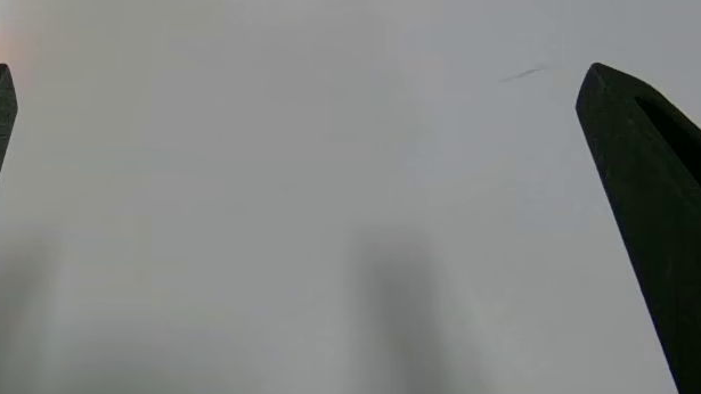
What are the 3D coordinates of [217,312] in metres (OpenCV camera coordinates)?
(-0.037, 0.032, 0.204)

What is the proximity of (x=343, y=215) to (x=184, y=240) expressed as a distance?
0.048m

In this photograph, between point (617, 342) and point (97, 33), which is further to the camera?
point (97, 33)

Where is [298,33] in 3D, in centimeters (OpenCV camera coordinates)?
(-2.0, -6.2, 27.5)

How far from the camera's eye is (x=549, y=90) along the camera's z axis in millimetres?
268

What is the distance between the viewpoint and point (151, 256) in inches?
8.34

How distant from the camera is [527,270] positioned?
22.2 cm

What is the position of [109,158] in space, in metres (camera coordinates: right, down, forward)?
(-0.078, -0.012, 0.231)

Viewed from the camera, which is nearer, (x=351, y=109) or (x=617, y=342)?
(x=617, y=342)

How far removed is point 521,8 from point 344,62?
7.7 centimetres

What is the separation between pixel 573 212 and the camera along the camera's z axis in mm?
236

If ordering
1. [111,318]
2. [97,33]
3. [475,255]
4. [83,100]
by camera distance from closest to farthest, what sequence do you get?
[111,318]
[475,255]
[83,100]
[97,33]

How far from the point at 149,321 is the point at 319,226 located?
57 mm

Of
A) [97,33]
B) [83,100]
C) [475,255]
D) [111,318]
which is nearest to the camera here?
[111,318]

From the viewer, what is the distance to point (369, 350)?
0.664ft

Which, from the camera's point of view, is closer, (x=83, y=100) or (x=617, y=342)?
(x=617, y=342)

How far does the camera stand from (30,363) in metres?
0.189

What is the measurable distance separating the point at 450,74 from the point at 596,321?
3.85 inches

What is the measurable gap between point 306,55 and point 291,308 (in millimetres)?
102

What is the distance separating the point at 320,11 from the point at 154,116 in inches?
3.19

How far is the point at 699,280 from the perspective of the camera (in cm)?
9.3

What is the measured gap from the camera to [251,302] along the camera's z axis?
8.13 inches

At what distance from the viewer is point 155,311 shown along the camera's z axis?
0.202 m
